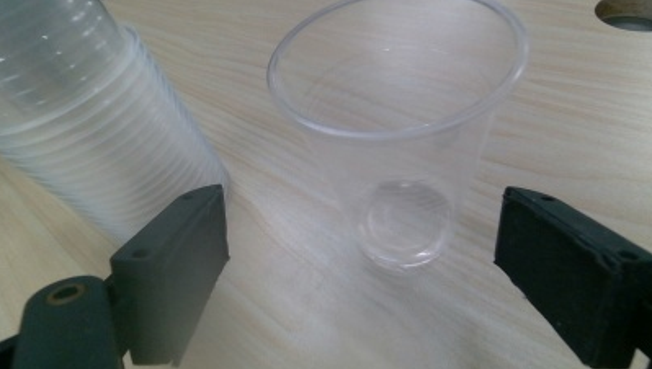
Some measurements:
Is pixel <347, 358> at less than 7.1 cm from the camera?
no
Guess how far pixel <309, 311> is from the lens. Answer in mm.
roughly 154 mm
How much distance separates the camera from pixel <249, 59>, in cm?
roughly 29.0 cm
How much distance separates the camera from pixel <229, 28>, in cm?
roughly 33.1 cm
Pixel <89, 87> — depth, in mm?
roughly 123 mm
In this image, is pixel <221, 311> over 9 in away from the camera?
no
